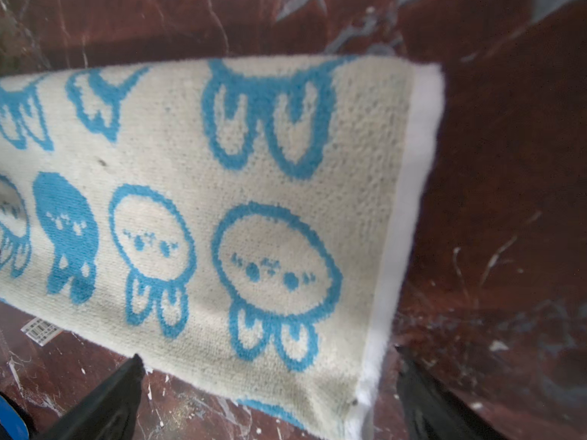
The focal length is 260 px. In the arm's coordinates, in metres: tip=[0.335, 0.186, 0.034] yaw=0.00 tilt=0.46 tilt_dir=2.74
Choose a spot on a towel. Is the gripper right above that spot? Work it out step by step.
Towel: at (193, 201)
Spot straight below the gripper: (272, 354)
Error right in the image ≈ -0.031 m
Error up in the image ≈ 0.056 m
Image right, in the arm's axes = (cos(yaw), sin(yaw)) = (cos(0.00), sin(0.00)) = (1.000, 0.000)
Image up, in the arm's axes = (-sin(yaw), cos(yaw)) = (0.000, 1.000)
Move = error right × image right + error up × image up = -0.031 × (1.000, 0.000) + 0.056 × (0.000, 1.000) = (-0.031, 0.056) m
Goal = tip + move = (0.335, 0.186) + (-0.031, 0.056) = (0.304, 0.242) m
Length of the move = √((-0.031)² + 0.056²) = 0.064 m
Lined up (within 0.02 m)? 0.064 ≥ 0.02, so no
